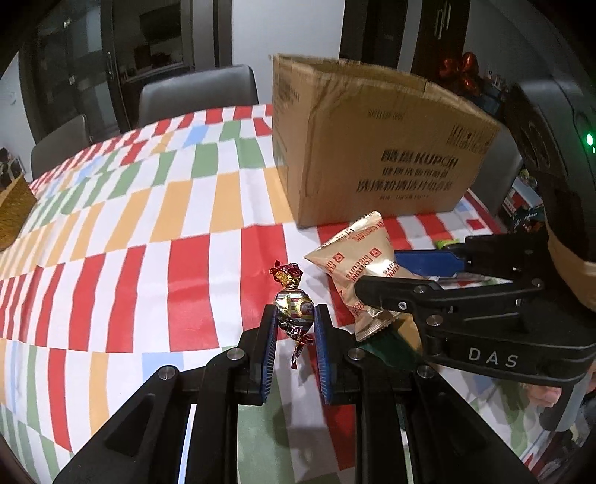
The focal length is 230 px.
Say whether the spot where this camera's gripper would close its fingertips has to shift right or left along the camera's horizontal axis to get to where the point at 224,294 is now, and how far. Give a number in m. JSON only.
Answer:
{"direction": "left", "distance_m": 0.059}

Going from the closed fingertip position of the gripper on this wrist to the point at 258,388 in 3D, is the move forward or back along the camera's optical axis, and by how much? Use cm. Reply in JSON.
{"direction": "back", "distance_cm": 6.4}

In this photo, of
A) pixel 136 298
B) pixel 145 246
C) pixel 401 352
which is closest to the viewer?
pixel 401 352

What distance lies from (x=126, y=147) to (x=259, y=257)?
17.83 inches

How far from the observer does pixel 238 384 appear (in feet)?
0.224

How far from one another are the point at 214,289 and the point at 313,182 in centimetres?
12.1

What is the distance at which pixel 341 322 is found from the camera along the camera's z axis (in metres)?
0.172

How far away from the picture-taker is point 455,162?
18.6 cm

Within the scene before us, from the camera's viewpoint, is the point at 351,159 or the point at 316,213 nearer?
the point at 351,159

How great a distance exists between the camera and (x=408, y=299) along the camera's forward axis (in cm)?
10.0

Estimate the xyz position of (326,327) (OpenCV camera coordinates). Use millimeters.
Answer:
(14, 33, 98)

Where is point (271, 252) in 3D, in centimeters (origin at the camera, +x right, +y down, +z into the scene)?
(-2.2, 0.0, 21.0)

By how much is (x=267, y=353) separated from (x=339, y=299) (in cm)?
11.2

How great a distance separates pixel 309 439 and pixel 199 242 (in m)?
0.196

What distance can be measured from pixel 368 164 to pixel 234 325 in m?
0.169

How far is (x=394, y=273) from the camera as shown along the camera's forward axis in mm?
133

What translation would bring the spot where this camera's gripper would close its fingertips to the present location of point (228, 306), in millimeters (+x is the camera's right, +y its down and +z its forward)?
(-53, 8, 45)

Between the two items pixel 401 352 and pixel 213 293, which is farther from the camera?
pixel 213 293

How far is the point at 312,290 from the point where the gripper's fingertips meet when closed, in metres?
0.060

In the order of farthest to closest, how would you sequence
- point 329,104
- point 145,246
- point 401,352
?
point 145,246 → point 401,352 → point 329,104

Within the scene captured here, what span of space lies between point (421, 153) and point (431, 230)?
0.353 ft

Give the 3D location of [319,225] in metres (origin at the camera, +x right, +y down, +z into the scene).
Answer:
(0.024, -0.028, 0.232)

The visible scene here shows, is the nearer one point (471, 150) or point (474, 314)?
point (474, 314)

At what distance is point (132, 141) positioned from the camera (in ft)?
1.256

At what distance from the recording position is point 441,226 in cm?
24.8

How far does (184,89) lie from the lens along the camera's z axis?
48.6 cm

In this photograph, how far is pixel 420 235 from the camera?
235 millimetres
